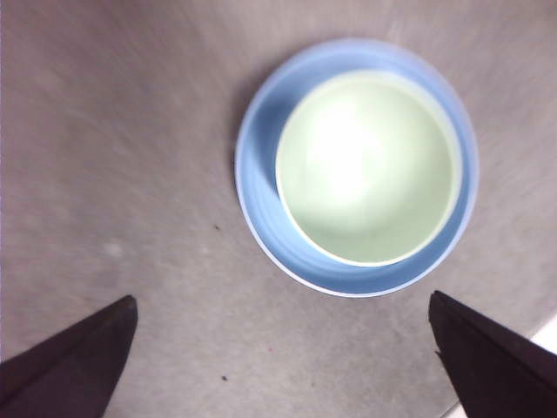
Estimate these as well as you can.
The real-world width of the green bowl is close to 13.9 centimetres.
